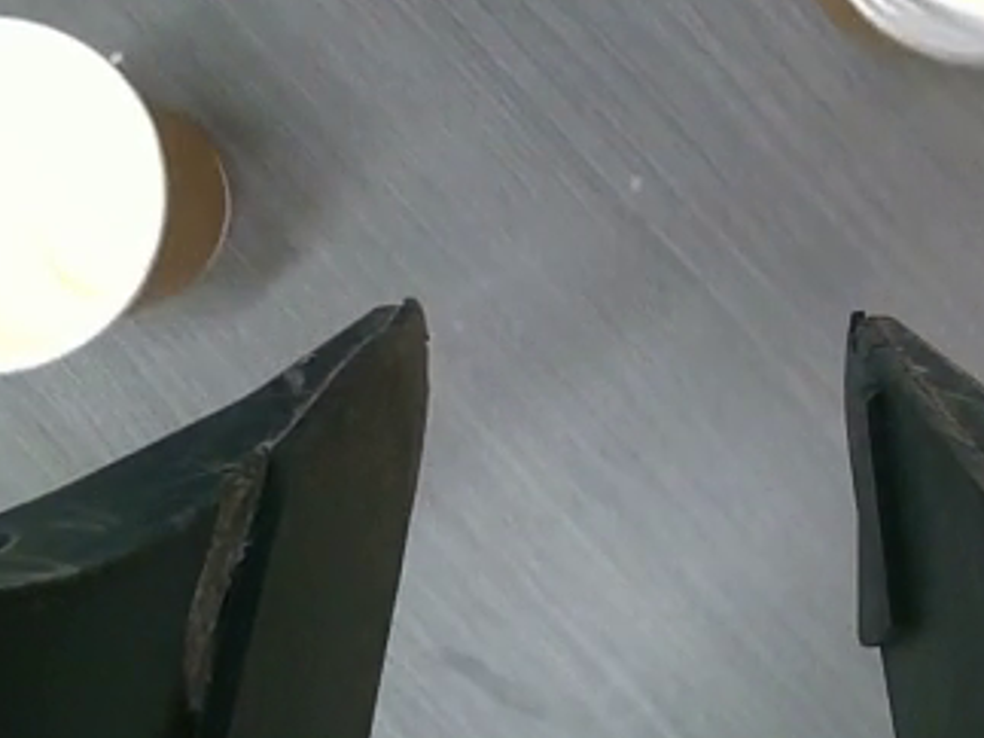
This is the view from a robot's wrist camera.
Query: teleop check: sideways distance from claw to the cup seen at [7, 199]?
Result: Left by 6.6in.
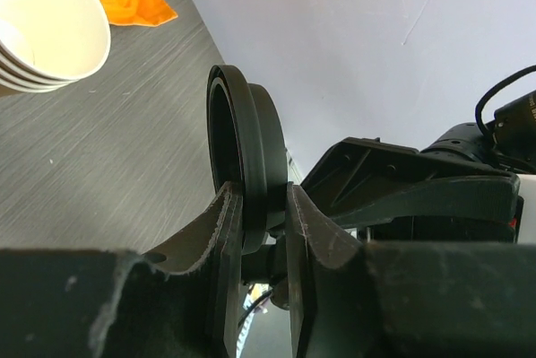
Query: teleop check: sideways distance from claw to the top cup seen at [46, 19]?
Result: Left by 5.9in.
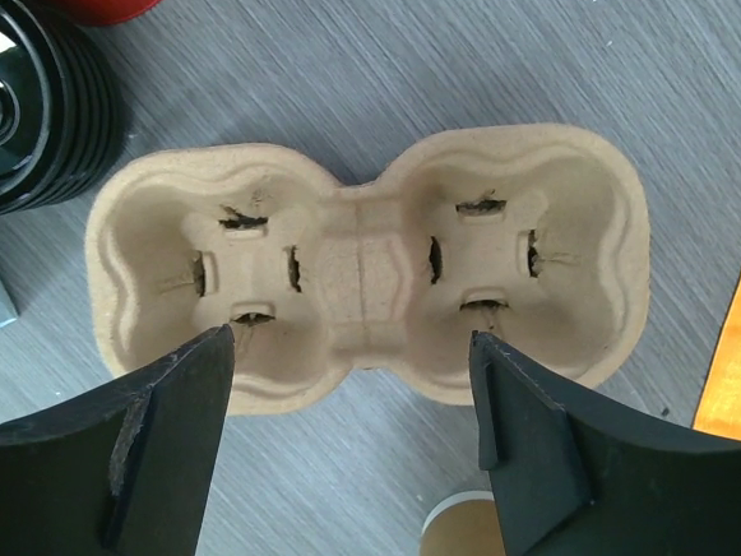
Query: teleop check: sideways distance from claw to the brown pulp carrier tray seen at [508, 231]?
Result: Right by 2.8in.
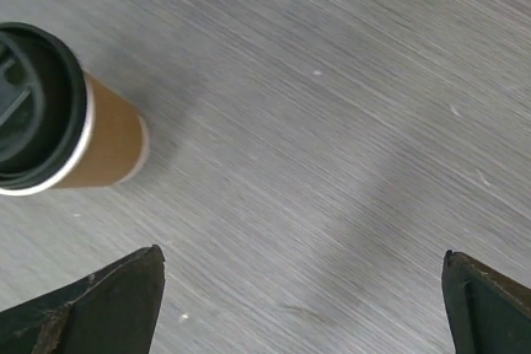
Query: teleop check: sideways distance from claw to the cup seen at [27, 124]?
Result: Left by 5.5in.
